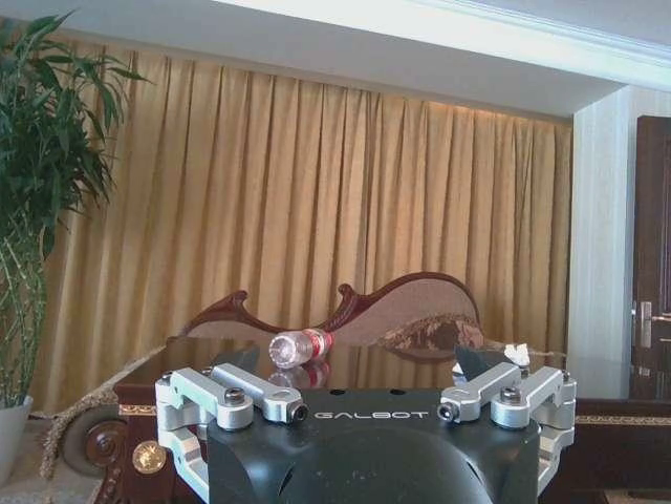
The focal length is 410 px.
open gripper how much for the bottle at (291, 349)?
Probably around 5.7 cm.
